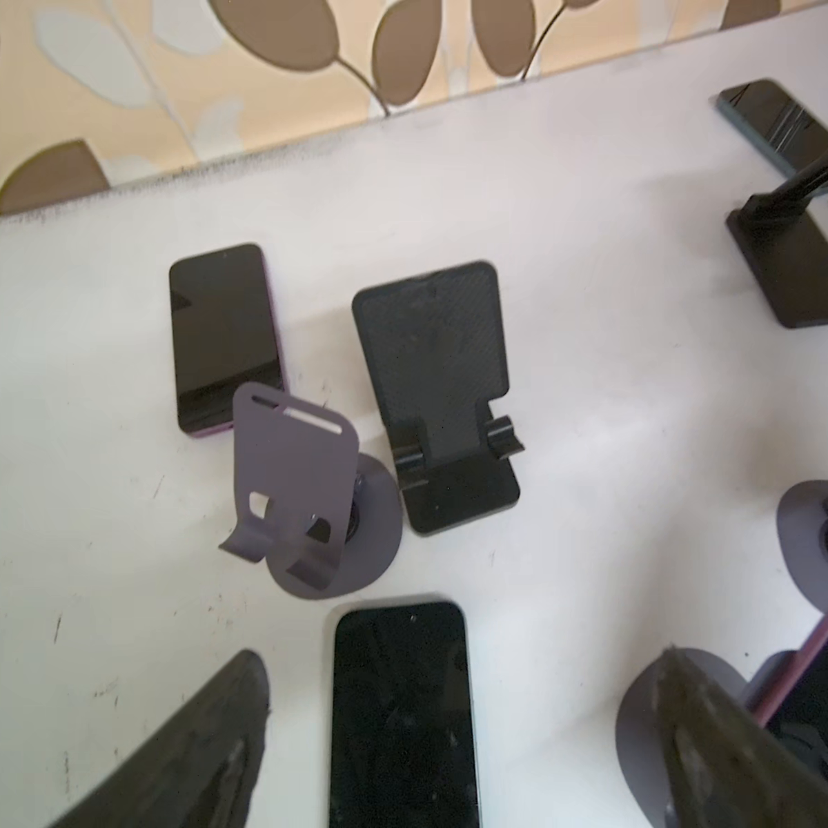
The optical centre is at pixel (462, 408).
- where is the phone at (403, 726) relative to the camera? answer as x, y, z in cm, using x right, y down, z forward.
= (-3.0, 14.8, 23.1)
